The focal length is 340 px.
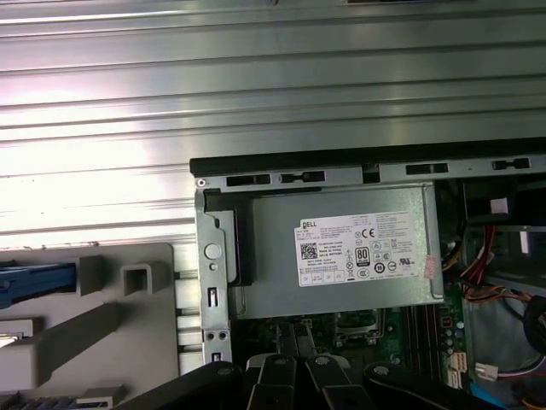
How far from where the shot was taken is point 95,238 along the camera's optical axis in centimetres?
37.1

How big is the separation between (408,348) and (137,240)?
314 millimetres

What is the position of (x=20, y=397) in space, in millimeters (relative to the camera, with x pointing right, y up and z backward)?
(-265, -198, -352)

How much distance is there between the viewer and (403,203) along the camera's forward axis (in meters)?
0.22

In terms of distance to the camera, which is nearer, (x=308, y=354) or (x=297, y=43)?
(x=308, y=354)

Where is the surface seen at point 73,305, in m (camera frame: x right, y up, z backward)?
(-0.214, -0.103, -0.358)

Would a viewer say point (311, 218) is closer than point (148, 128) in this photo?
Yes

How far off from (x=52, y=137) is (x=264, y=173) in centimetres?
30.2

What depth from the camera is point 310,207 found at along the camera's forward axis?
217 millimetres

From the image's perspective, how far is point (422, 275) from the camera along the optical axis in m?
0.22

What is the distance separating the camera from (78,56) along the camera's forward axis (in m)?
0.38

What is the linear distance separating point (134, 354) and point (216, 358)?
0.697 feet

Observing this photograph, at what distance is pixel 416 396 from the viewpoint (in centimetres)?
9.2

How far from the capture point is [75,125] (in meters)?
0.38

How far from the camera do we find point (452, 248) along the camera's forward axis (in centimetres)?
33.3

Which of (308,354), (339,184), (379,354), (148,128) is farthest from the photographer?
(148,128)

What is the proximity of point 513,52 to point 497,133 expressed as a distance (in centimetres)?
9.9

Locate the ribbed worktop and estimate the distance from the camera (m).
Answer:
[257, 102], 0.383 m
